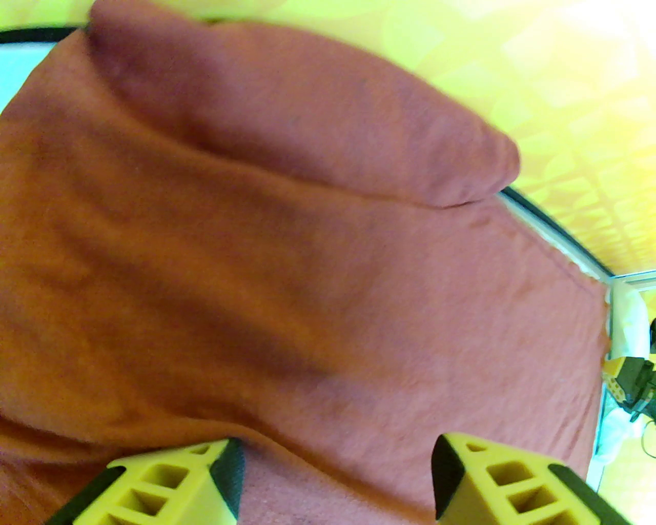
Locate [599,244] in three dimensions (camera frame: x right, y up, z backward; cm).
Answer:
(35.0, 3.6, -32.5)

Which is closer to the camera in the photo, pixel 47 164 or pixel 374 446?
pixel 47 164

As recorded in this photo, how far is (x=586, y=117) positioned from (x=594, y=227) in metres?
0.21

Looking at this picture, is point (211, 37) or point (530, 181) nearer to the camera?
point (211, 37)

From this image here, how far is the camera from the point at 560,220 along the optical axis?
0.28 metres

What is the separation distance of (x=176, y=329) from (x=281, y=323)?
33 millimetres

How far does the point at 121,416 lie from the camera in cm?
7.3

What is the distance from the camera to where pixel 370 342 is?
0.13 m

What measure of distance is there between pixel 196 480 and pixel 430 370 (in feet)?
0.38

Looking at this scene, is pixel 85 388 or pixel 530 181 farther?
pixel 530 181

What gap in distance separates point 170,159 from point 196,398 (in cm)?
7.2

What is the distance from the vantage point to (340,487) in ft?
0.35

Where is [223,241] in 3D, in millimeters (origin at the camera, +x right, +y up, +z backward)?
(-31, 9, -102)

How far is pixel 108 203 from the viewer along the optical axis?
0.08 m

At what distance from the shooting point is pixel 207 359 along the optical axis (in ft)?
0.31

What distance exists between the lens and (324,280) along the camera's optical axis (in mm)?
121

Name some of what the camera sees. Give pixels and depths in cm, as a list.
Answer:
- red cloth (286, 256): 11.3 cm

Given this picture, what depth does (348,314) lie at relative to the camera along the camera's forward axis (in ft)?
0.41
